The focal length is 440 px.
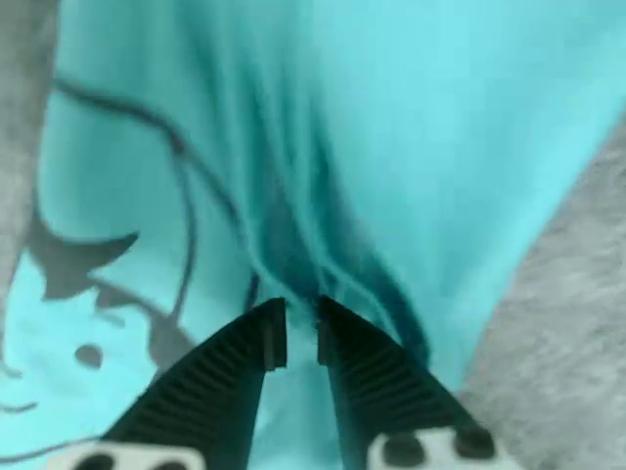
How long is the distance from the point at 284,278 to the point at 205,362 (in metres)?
0.035

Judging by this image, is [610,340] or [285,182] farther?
[610,340]

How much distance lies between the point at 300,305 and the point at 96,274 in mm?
58

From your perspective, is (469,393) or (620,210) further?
(469,393)

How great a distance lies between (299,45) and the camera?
0.104 m

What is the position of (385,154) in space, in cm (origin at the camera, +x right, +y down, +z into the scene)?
(1.9, -2.1, 11.4)

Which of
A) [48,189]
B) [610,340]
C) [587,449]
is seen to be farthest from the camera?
[587,449]

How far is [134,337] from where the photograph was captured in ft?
0.432

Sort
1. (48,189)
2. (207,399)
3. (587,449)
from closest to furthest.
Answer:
(207,399)
(48,189)
(587,449)

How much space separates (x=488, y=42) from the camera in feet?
0.343

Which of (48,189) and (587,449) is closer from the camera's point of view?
(48,189)

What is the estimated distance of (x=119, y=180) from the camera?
0.375 ft

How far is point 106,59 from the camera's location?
0.104 meters

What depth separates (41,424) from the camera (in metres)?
0.144

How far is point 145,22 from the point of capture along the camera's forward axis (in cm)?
10.1

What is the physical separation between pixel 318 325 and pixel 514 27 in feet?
0.289

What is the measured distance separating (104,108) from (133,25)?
0.021m

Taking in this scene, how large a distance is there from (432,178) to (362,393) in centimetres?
5.8

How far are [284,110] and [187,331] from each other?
0.070 metres

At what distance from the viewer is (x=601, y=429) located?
0.162 meters

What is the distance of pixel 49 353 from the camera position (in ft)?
0.439

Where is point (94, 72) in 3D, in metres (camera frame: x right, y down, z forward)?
(-0.051, -0.038, 0.104)

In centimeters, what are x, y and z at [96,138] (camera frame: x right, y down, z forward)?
(-5.3, -2.4, 11.0)
